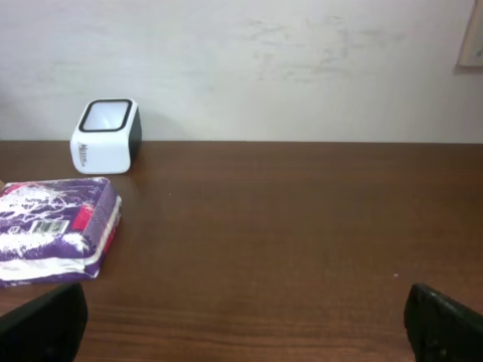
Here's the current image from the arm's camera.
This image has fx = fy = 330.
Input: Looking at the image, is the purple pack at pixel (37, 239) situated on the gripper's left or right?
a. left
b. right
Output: a
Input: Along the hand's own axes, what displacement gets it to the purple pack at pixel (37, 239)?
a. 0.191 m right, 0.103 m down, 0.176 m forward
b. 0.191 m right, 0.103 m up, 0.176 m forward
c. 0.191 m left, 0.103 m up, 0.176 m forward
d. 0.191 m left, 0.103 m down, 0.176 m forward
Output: d
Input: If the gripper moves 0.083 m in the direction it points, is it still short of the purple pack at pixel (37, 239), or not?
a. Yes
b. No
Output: a
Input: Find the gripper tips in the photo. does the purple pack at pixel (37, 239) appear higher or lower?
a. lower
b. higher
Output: b
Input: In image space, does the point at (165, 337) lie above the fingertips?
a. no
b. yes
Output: a
